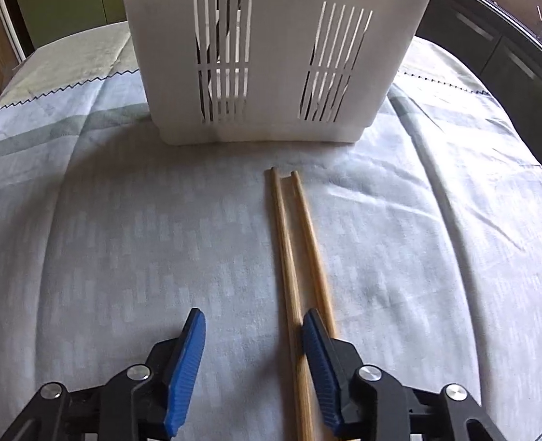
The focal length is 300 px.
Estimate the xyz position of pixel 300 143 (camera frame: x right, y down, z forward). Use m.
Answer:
(0.019, -0.049, 0.184)

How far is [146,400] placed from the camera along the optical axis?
65mm

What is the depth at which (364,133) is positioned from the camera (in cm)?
19.9

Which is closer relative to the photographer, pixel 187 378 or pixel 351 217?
pixel 187 378

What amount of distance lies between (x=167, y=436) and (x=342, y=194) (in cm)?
14.7

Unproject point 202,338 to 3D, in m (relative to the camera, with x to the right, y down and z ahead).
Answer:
(-0.028, 0.048, 0.113)

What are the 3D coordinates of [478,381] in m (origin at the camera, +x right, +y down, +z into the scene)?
(0.121, 0.088, 0.120)

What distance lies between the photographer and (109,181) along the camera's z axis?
15.7 cm

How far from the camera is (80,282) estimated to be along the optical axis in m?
0.126

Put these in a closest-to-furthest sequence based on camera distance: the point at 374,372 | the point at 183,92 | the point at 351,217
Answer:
the point at 374,372, the point at 183,92, the point at 351,217

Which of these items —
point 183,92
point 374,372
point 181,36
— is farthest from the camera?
point 183,92

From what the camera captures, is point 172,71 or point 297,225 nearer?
point 172,71

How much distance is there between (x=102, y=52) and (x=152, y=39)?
200 millimetres

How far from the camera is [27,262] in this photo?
125mm

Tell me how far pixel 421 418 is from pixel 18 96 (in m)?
0.371

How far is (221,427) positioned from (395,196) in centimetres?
15.8

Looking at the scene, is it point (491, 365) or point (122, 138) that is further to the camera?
point (122, 138)

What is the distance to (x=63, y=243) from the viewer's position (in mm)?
134

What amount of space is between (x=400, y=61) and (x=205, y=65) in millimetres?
100

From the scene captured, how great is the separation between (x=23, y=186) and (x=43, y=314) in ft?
0.313

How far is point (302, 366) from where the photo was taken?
0.119 metres

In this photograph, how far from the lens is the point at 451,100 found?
25.2 centimetres

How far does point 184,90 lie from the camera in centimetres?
13.7
